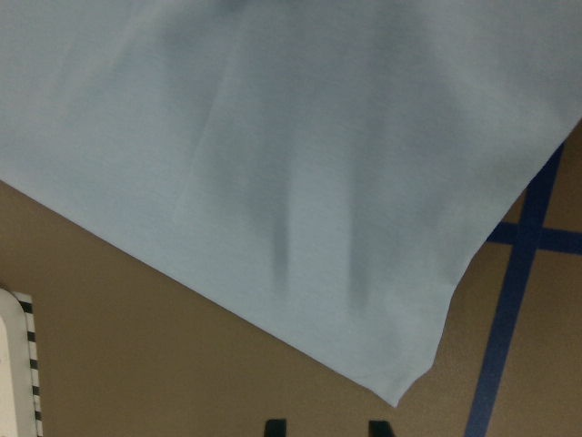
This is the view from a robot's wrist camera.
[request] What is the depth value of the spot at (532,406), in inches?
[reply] around 8.2 inches
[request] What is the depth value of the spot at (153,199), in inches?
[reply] around 8.8 inches
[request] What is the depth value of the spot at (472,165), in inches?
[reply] around 7.3 inches
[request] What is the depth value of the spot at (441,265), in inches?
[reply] around 7.9 inches
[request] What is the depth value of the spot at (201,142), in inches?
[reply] around 8.2 inches
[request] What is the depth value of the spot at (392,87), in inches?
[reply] around 7.3 inches
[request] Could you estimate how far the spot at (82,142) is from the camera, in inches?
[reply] around 8.8 inches
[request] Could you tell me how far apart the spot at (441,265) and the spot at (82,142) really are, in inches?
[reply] around 7.6 inches
